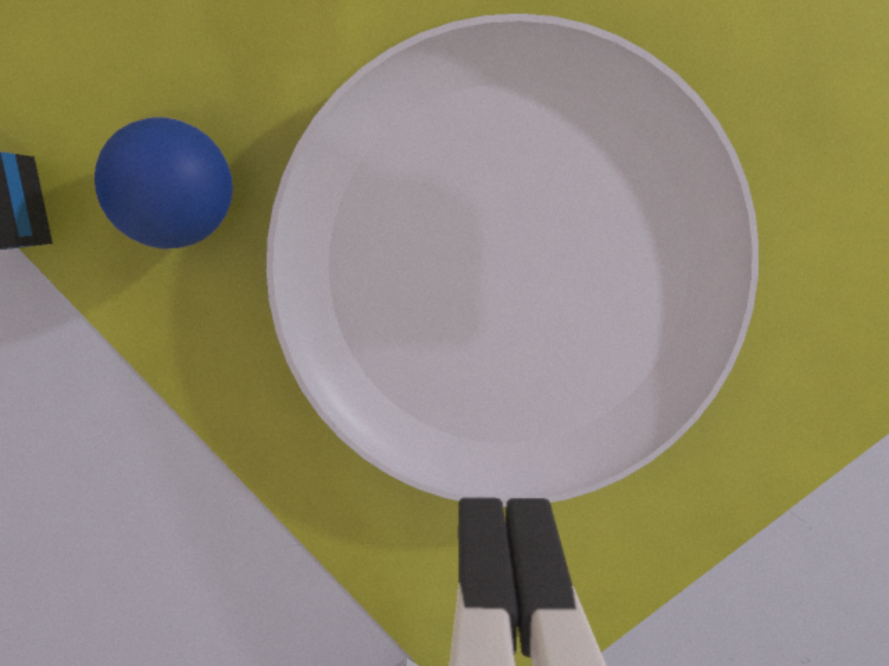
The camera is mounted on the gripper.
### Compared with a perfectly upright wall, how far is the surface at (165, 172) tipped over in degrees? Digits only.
67

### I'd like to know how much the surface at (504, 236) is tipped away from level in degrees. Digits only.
0

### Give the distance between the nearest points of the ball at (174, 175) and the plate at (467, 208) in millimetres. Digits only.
13

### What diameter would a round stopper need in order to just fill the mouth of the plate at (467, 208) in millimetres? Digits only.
153

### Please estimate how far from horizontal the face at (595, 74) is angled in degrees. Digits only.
29

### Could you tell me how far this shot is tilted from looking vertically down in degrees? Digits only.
10

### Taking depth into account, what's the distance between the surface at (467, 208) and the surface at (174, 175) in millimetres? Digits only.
91

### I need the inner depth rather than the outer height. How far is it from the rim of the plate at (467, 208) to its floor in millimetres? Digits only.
13

